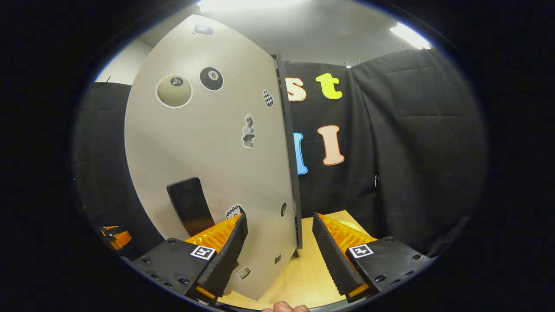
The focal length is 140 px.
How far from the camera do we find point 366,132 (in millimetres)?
878

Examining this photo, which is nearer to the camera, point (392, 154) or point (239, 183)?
point (239, 183)

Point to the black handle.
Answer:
(189,204)

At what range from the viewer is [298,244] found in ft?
1.388

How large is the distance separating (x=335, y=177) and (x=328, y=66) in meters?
1.054

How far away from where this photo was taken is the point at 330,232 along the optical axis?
3.91 inches

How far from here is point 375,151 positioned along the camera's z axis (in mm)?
838

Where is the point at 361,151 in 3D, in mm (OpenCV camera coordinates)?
(628, -73, 901)

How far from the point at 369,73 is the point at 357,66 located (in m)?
0.164

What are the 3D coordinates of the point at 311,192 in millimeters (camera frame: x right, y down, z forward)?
(233, 265, 933)

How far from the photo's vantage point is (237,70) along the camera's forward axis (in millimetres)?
186

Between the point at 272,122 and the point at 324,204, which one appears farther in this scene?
the point at 324,204

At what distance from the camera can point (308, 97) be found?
0.882 metres

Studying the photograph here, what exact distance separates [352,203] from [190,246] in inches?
45.63

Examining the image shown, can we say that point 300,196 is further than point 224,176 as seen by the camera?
Yes

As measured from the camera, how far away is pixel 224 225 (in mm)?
117

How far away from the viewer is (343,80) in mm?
893

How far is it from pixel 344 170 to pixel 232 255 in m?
1.018
